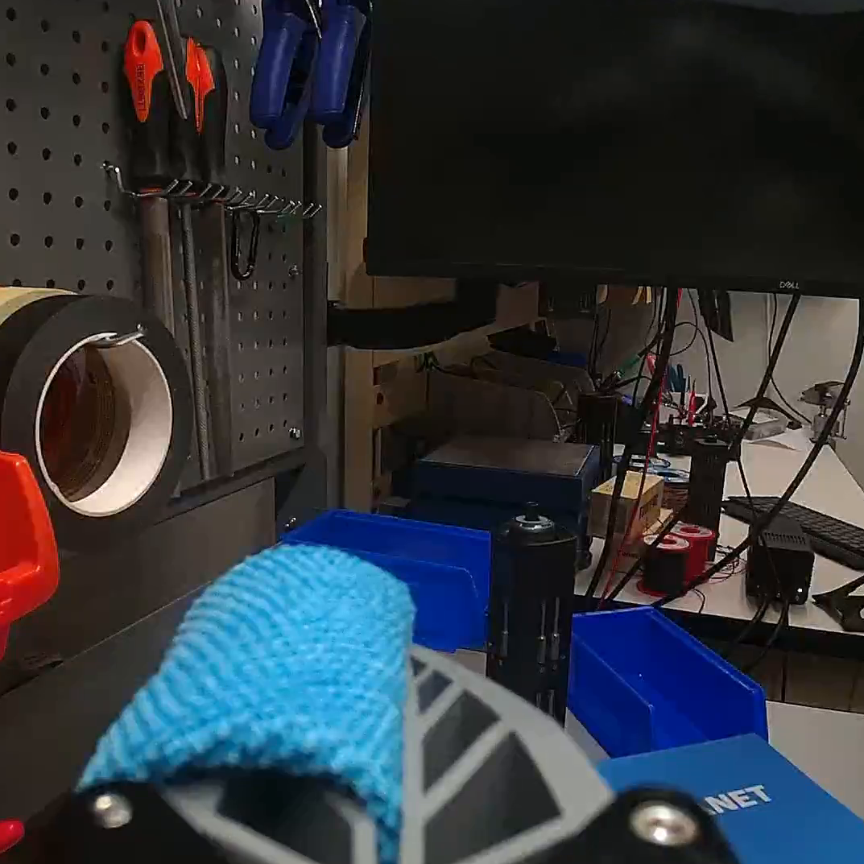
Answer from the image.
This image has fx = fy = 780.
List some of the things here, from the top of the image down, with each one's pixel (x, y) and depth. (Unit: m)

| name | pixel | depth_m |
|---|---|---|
| orange black screwdriver | [154, 161] | 0.490 |
| blue plastic bin | [445, 570] | 0.629 |
| blue plastic bin | [638, 683] | 0.742 |

